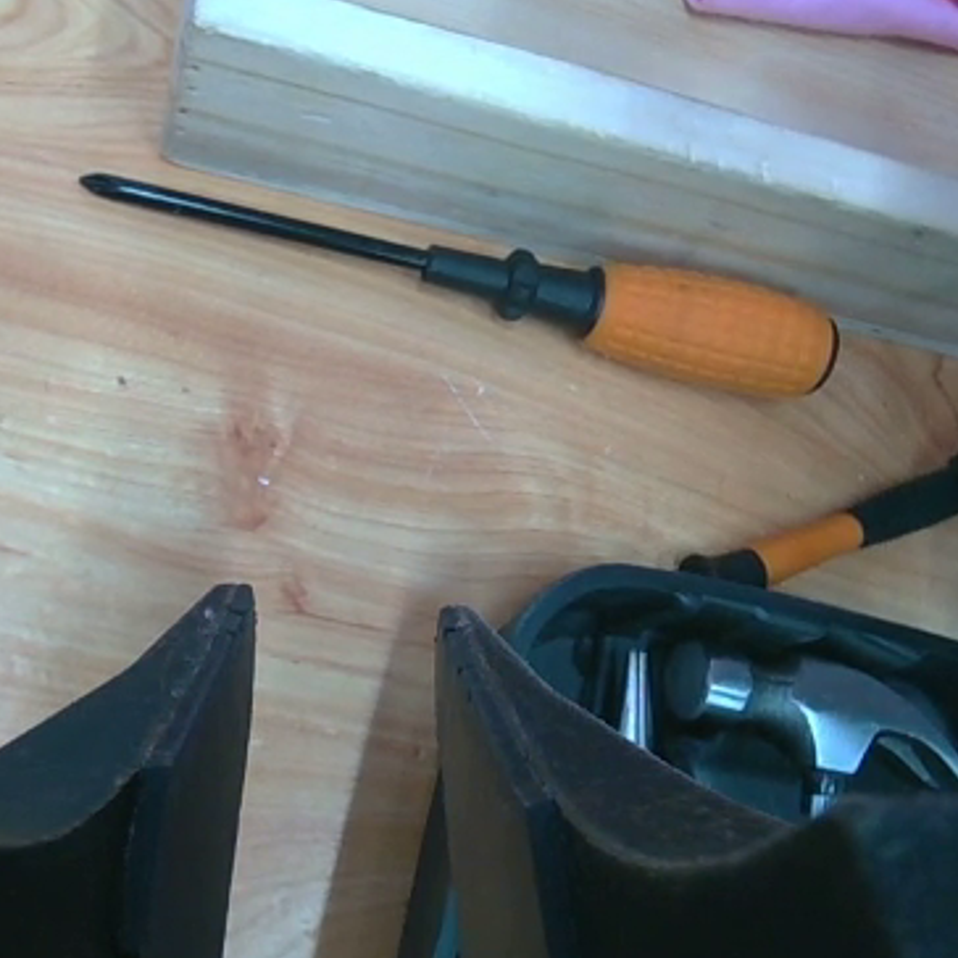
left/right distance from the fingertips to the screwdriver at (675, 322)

For the screwdriver at (675, 322): 7.6 centimetres to the right.

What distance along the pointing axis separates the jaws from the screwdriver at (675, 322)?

10.8 centimetres along the approach axis.

